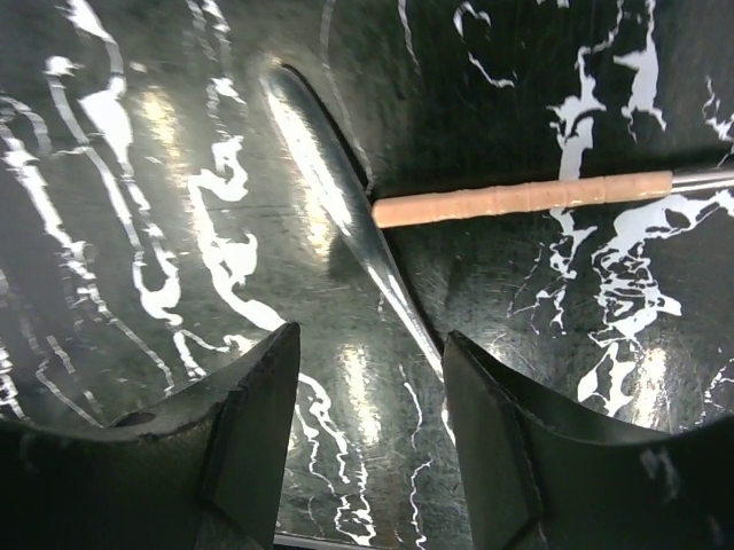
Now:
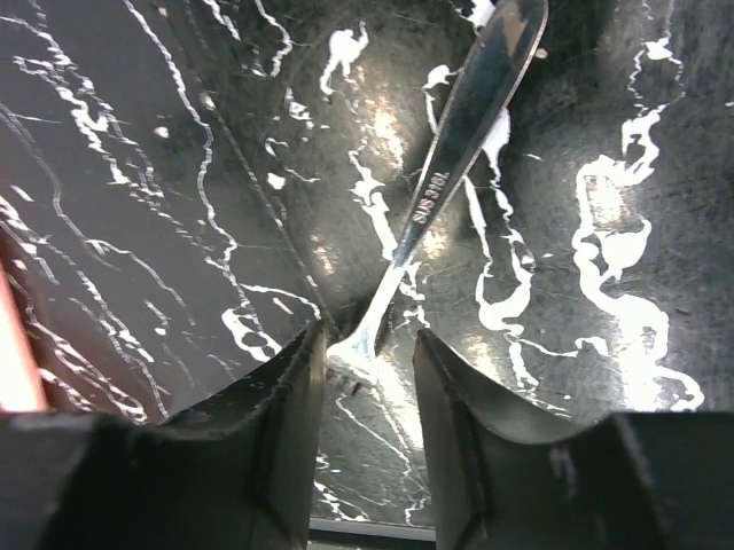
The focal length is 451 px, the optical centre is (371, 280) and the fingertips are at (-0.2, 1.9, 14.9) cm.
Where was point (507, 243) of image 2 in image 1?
[147, 236]
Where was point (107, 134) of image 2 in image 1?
out of view
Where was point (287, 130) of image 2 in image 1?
out of view
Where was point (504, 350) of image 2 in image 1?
[169, 338]
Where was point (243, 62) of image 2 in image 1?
out of view
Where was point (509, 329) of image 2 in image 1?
[169, 318]
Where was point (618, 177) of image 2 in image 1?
[222, 191]
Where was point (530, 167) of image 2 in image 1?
[151, 168]
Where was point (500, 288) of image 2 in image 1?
[154, 277]
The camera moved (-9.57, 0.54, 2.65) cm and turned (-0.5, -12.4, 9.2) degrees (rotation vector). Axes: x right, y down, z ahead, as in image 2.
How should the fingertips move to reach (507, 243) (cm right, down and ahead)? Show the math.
In image 1: (147, 236)
Lens distortion: small
Corrected for the turn = (147, 236) rotated by (0.5, 12.4, -9.2) degrees = (254, 262)
Disparity in x = 254 - 507 = -253 px
Pixels from centre = 254 - 371 = -117 px
Depth = (focal length × move right - pixels from centre × move ahead) / disparity = (451 × (-9.57) - (-117) × 2.65) / (-253) = (-4316.07 - (-310.05)) / (-253) = -4006.02 / (-253) = 15.8 cm
Right of the camera = (x - centre x) × depth / focal length = (507 - 371) × 15.8 / 451 = 4.8 cm
Down from the camera = (y - centre y) × depth / focal length = (243 - 280) × 15.8 / 451 = -1.3 cm
Offset = (right, down, depth) - fingertips = (4.8, -1.3, 15.8) - (-0.2, 1.9, 14.9) = (5.0, -3.2, 0.9) cm
Between the fingers? no
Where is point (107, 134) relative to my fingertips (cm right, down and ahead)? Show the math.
In image 1: out of view, so can't triangulate
Estimated depth ≈ 18.0 cm
Right of the camera ≈ -10.7 cm
Down from the camera ≈ -5.9 cm
Offset = (right, down, depth) - fingertips = (-10.7, -5.9, 18.0) - (-0.2, 1.9, 14.9) = (-10.5, -7.8, 3.1) cm
Between the fingers? no
